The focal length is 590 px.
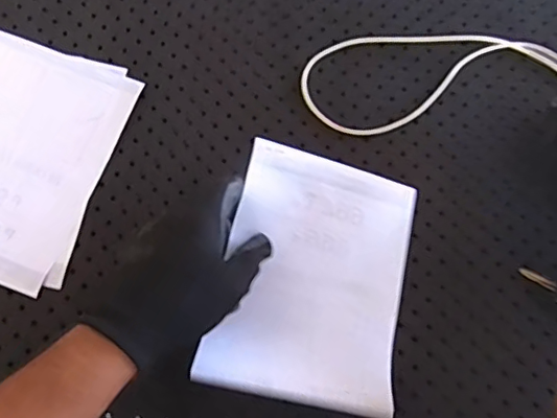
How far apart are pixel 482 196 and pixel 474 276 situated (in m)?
0.076

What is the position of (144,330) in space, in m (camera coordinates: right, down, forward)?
(-0.093, 0.085, 0.403)

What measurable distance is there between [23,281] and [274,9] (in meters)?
0.343

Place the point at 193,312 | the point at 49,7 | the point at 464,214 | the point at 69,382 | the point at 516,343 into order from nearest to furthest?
the point at 69,382 → the point at 193,312 → the point at 516,343 → the point at 464,214 → the point at 49,7

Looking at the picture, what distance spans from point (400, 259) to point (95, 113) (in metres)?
0.297

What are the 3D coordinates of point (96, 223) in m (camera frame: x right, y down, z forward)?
(-0.153, 0.012, 0.495)

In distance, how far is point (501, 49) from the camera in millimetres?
582

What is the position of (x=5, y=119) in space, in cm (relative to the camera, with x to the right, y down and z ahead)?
(-24.1, -7.8, 52.4)

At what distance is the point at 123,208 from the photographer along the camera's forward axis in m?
0.499

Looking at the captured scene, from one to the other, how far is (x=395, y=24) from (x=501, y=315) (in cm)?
29.6

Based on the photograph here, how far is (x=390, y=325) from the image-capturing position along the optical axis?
1.541ft

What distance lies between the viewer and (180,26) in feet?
1.894

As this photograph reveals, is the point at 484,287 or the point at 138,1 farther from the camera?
the point at 138,1

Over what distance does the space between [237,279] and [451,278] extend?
0.183m

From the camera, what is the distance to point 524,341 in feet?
1.497

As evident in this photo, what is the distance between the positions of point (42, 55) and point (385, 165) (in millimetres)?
328

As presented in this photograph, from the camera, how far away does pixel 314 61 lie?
566 millimetres

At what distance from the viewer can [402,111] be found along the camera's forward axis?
0.552 m

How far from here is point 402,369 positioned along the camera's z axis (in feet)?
1.505

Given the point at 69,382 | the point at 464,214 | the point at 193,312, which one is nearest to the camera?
the point at 69,382

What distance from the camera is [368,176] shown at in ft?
1.680

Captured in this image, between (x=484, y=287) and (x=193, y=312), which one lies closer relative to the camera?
(x=193, y=312)

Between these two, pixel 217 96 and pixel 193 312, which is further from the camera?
pixel 217 96
